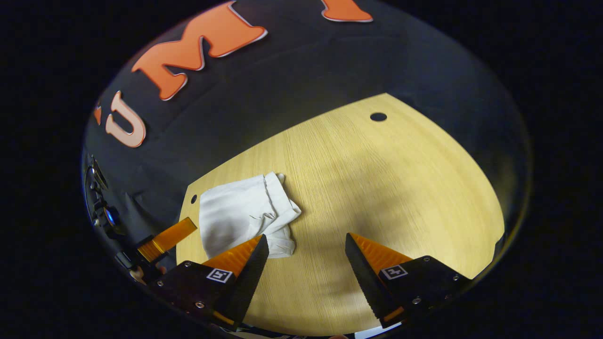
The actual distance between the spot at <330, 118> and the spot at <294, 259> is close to 495 mm.
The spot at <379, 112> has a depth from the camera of 410 mm.
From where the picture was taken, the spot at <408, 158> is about 284 mm away.
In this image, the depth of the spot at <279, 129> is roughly 560 mm.
